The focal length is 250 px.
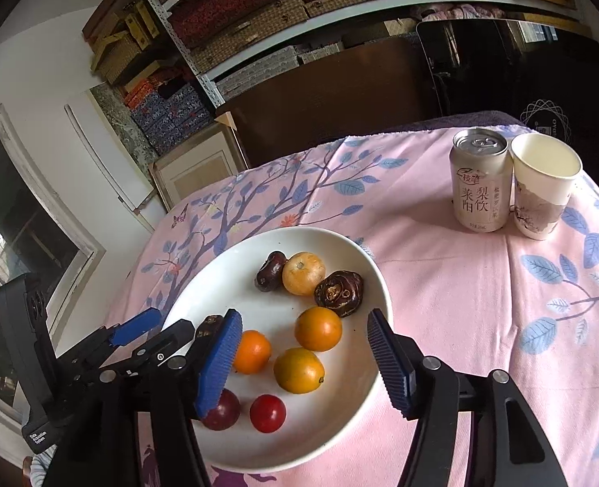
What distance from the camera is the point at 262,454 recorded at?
13.9 cm

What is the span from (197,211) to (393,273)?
17.30 inches

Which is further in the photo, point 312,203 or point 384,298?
point 312,203

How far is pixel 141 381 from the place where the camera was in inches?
2.72

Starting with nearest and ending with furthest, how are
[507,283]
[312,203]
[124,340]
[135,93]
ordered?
1. [507,283]
2. [124,340]
3. [312,203]
4. [135,93]

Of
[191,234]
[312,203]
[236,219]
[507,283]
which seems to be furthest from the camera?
[191,234]

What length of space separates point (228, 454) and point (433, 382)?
177 millimetres

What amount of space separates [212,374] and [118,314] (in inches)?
18.18

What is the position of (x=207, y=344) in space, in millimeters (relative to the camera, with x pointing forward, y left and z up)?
(88, 36, -39)

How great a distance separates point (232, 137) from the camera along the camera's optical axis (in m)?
1.037

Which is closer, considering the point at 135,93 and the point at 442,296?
the point at 442,296

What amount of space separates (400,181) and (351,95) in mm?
729

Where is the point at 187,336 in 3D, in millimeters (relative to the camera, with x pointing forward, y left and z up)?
(169, 86, -70)

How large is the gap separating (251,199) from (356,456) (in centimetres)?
41.0

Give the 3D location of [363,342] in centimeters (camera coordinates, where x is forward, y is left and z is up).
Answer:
(18.3, -5.0, -7.7)

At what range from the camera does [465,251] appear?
202mm

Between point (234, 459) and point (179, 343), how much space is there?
0.330ft

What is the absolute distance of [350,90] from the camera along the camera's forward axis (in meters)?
0.833

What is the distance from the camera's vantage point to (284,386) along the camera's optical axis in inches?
6.53

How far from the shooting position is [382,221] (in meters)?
0.277

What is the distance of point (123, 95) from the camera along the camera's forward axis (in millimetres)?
1067

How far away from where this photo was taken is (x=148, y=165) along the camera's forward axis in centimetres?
130.0

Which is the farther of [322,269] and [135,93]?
[135,93]
